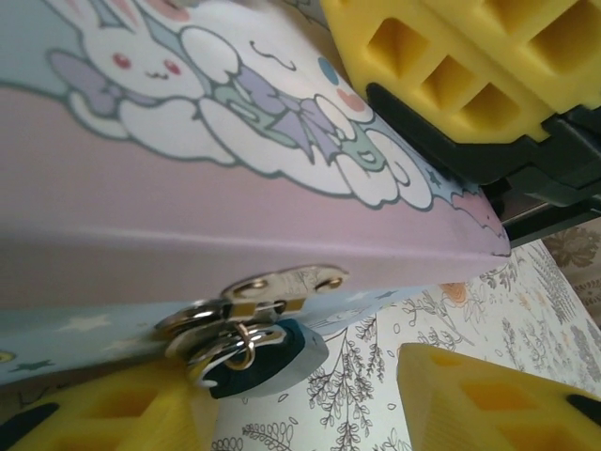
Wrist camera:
[INFO] the padlock at <272, 365> / point <182, 387> distance: 2.0 cm
[INFO] camera depth of the pale-blue cartoon tin at <188, 216>: 4.0 cm
[INFO] the metal hasp at <282, 287> depth: 5.9 cm
[INFO] closer to viewer point <32, 123> vs the padlock at <272, 365>: point <32, 123>
